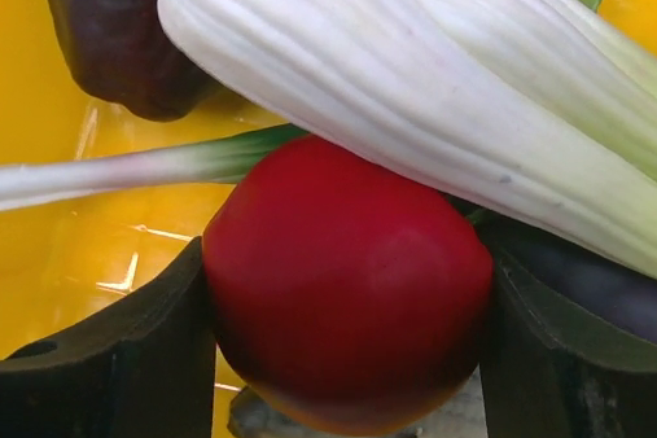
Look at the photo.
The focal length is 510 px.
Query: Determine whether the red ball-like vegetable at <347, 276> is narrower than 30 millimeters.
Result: no
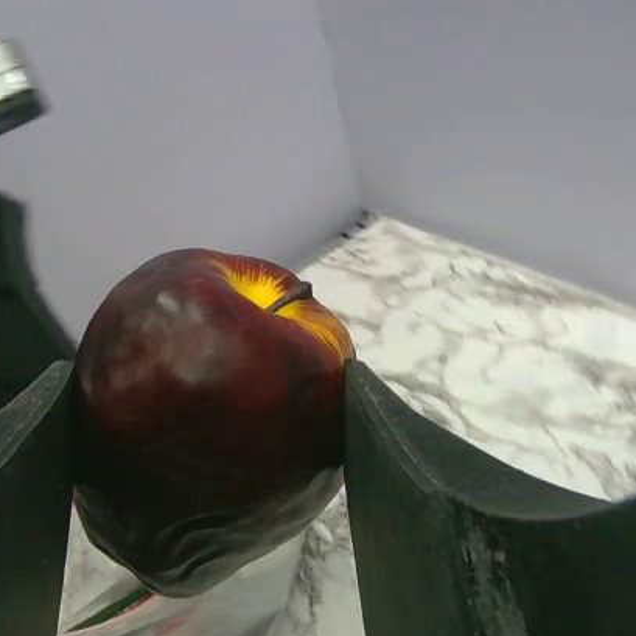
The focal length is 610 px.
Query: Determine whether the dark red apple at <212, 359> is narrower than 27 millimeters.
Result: no
